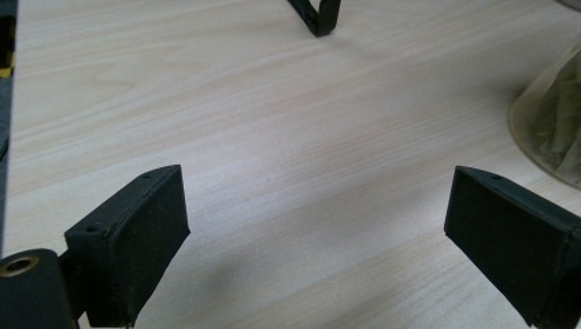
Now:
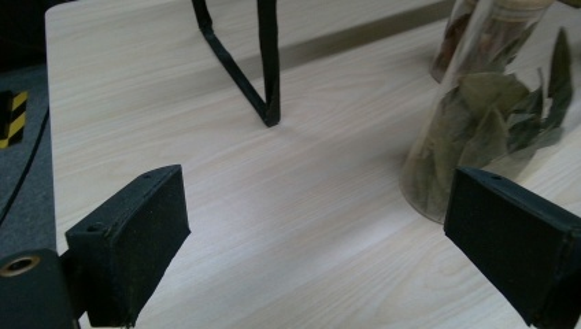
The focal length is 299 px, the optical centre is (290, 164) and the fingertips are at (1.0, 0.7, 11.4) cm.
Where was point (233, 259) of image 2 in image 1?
[264, 211]
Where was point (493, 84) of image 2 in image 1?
out of view
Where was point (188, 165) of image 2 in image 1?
[203, 76]
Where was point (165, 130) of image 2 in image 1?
[173, 30]
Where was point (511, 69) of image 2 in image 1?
out of view
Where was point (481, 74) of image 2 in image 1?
out of view
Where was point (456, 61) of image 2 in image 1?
out of view
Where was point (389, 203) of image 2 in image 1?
[496, 152]
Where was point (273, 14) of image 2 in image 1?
out of view
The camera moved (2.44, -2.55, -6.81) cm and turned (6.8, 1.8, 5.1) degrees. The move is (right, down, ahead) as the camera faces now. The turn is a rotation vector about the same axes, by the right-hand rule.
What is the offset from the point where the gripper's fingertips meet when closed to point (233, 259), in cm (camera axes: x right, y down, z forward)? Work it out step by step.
In image 1: (264, 211)
Lens distortion: small
Without the rotation = (264, 211) rotated by (-6.8, -1.8, -5.1) degrees = (260, 251)
Parallax in x = 260 − 233 = 27 px
Pixels from centre = 260 − 290 = -30 px
Depth = (focal length × move right − pixels from centre × move ahead) ÷ parallax = (299 × 2.44 − (-30) × (-6.81)) ÷ 27 = (729.56 − 204.3) ÷ 27 = 525.26 ÷ 27 = 19.5 cm
Right of the camera = (x − centre x) × depth ÷ focal length = (233 − 290) × 19.5 ÷ 299 = -3.7 cm
Down from the camera = (y − centre y) × depth ÷ focal length = (259 − 164) × 19.5 ÷ 299 = 6.2 cm
Offset = (right, down, depth) − fingertips = (-3.7, 6.2, 19.5) − (1.0, 0.7, 11.4) = (-4.7, 5.5, 8.1) cm
Between the fingers? no
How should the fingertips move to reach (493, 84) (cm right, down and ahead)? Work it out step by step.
In image 1: out of view, so can't triangulate
Depth ≈ 13.9 cm
Right of the camera ≈ 9.6 cm
Down from the camera ≈ -3.8 cm
Offset = (right, down, depth) − fingertips = (9.6, -3.8, 13.9) − (1.0, 0.7, 11.4) = (8.6, -4.5, 2.5) cm
Between the fingers? no
